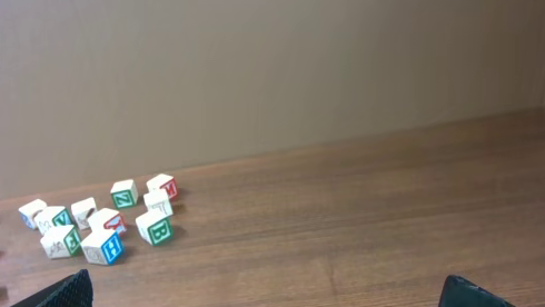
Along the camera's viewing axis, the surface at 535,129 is 0.58 m out.
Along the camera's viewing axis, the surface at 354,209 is 0.45 m out.
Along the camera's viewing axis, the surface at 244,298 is 0.34 m out.
